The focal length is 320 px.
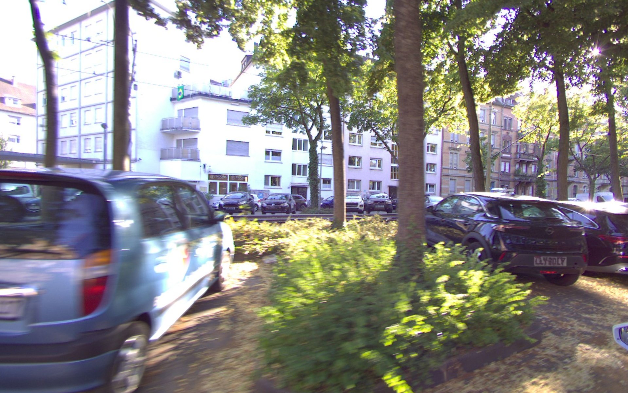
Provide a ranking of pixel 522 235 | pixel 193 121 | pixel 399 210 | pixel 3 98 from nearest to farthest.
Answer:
pixel 399 210 → pixel 522 235 → pixel 193 121 → pixel 3 98

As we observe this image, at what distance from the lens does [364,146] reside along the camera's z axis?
40625 millimetres

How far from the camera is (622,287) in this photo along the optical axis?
5690 mm

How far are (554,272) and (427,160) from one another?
42514mm

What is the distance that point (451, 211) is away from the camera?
6624 mm

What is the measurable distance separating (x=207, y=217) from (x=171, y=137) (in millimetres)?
33295

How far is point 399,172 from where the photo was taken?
133 inches

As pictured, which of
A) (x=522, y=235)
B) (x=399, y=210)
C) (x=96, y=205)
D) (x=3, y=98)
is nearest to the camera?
(x=96, y=205)

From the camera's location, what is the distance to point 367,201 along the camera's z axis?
23.9 meters

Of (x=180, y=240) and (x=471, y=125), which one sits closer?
(x=180, y=240)

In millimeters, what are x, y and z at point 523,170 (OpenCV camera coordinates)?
(35232, -4629, 54721)

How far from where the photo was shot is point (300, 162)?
37.0 metres

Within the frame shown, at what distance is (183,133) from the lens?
32.6 metres

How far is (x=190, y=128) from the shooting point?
31.3 meters

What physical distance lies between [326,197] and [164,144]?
57.1ft

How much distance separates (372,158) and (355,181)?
6123 mm

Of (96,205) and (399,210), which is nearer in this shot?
(96,205)

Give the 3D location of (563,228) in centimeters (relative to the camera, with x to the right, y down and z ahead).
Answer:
(397, 45, 518)

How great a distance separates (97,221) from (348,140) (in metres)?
38.9

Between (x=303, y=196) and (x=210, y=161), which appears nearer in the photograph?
(x=210, y=161)

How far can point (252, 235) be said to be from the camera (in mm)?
6941

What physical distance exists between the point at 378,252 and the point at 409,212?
1266mm

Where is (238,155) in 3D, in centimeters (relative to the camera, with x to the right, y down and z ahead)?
(-806, -437, 3344)
